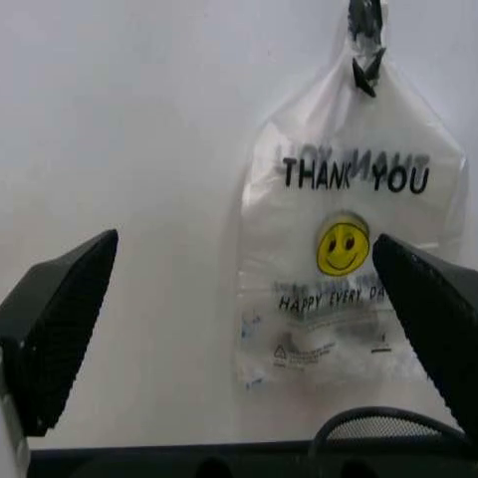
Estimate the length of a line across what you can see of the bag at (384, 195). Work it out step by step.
Actual size ≈ 33.1 cm
Edge pixels: (243, 190), (464, 198)
Apparent size = sqrt((464 - 243)^2 + (198 - 190)^2) = 221 px
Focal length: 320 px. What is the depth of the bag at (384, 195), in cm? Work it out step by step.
Distance = focal length * actual size / apparent size = 320 * 33.1 / 221 = 47.9 cm
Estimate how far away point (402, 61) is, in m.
0.456
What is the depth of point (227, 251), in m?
0.501
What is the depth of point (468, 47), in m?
0.459
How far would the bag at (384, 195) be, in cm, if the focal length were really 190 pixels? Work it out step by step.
Distance = focal length * actual size / apparent size = 190 * 33.1 / 221 = 28.5 cm
